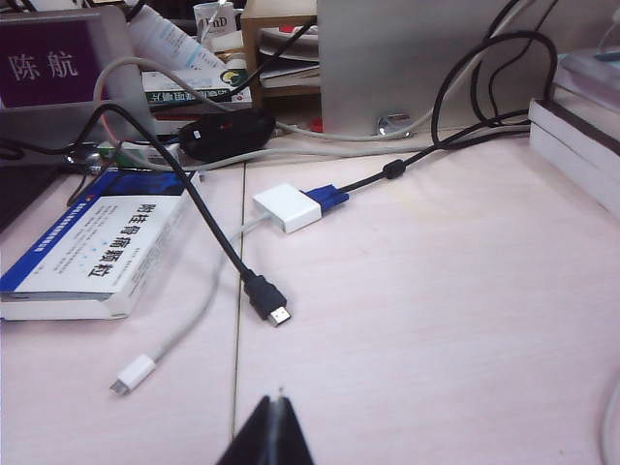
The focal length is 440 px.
What's the distance to the white adapter block @ (x=289, y=208) from the camera position (centimetres)? I'd estimate 39.3 cm.
How far is the black HDMI plug @ (x=268, y=300) from me, looking through this camera (centimetres)? Roughly 29.8 cm.
Which is farther out, the small plug @ (x=134, y=373) or the blue-and-white box @ (x=91, y=246)? The blue-and-white box is the more distant one.
which is deeper the point at (x=467, y=34) or the point at (x=255, y=264) The point at (x=467, y=34) is more distant.
How far from the camera would you say the point at (x=145, y=258) is (centimetres)? It's 33.6 cm away.
how far away is the point at (x=416, y=440) from the camera in this shot
Give it in centimetres. About 22.6 cm.
